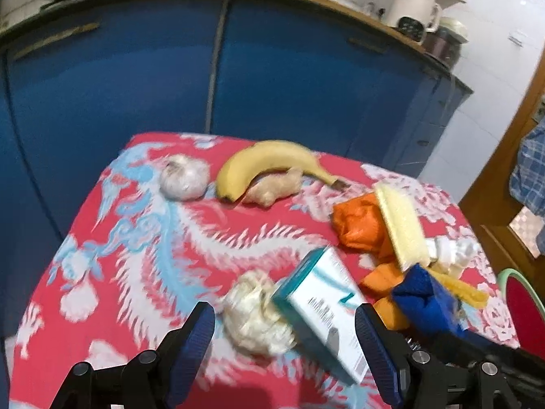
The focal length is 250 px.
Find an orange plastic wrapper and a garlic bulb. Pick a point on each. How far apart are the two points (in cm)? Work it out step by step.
Orange plastic wrapper: pixel (357, 220), depth ≈ 24.0 cm
Garlic bulb: pixel (185, 176), depth ≈ 22.8 cm
Gap in the image plane ≈ 17.4 cm
Depth gap = 24.0 − 22.8 = 1.2 cm
Straight-line distance = √(gap in the image plane² + depth gap²) = √(17.4² + 1.2²) = 17.4 cm
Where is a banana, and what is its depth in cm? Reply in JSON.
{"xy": [266, 156], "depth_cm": 28.5}
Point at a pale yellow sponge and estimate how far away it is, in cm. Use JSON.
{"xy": [404, 229], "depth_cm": 22.5}
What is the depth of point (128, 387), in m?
0.055
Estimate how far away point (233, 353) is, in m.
0.163
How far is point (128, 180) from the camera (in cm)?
25.0
